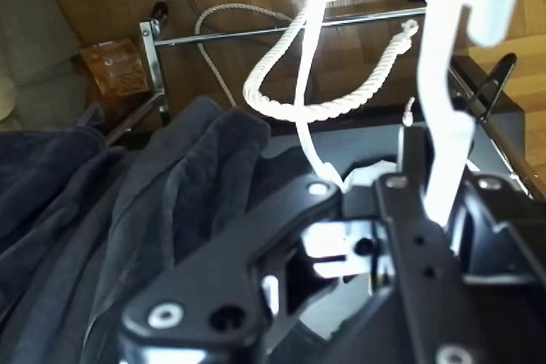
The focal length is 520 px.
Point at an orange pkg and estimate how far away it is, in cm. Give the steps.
Position in the image: (111, 58)
Endpoints: (106, 42), (122, 95)
Size in the image = √((122 − 106)² + (95 − 42)²) = 55 px
Actual size ≈ 15.0 cm
Depth = focal length × actual size / size in the image = 520 × 15.0 / 55 = 141.8 cm
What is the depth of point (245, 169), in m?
0.681
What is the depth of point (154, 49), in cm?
126.4
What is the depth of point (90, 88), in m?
1.406
